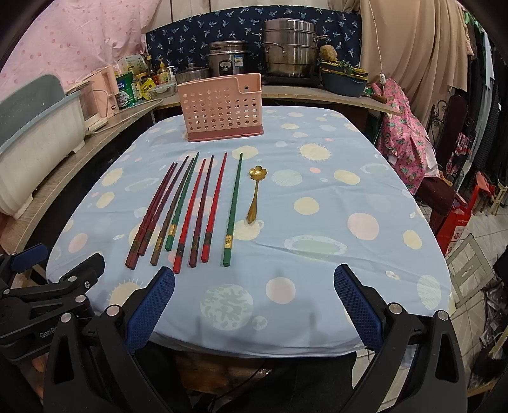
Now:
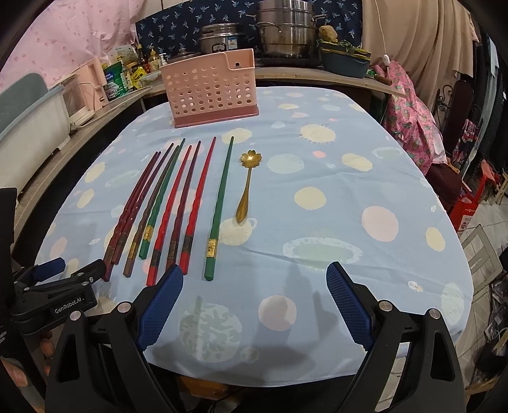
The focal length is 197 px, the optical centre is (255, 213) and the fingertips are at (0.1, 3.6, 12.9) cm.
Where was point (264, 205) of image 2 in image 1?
[270, 211]
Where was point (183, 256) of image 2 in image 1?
[205, 248]
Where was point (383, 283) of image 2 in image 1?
[365, 271]
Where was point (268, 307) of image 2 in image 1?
[273, 286]
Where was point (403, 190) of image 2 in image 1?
[385, 200]
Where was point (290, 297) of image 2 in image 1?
[290, 278]
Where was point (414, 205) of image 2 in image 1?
[395, 212]
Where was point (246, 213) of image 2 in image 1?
[255, 216]
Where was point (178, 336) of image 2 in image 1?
[200, 310]
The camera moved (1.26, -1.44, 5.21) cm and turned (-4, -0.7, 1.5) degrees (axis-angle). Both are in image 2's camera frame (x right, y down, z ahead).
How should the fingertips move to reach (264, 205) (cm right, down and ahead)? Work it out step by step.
Same point in image 1: (270, 211)
Lens distortion: small
With the camera's turn undone = (270, 211) rotated by (4, 0.7, -1.5) degrees = (272, 197)
Disparity in x = 272 - 264 = 8 px, too small to triangulate
Estimated depth ≈ 21.5 cm
Right of the camera = (x - centre x) × depth / focal length = (264 - 255) × 21.5 / 197 = 1.0 cm
Down from the camera = (y - centre y) × depth / focal length = (205 - 213) × 21.5 / 197 = -0.9 cm
Offset = (right, down, depth) - fingertips = (1.0, -0.9, 21.5) - (0.1, 3.6, 12.9) = (0.9, -4.5, 8.6) cm
If I closed now, would that point be between the fingertips? no
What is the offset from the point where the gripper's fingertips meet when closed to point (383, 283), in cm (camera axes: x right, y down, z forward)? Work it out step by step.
Same point in image 1: (365, 271)
Lens distortion: too large to triangulate
Estimated depth ≈ 14.3 cm
Right of the camera ≈ 11.6 cm
Down from the camera ≈ 6.3 cm
Offset = (right, down, depth) - fingertips = (11.6, 6.3, 14.3) - (0.1, 3.6, 12.9) = (11.5, 2.7, 1.4) cm
If I closed now, would that point be between the fingertips? no
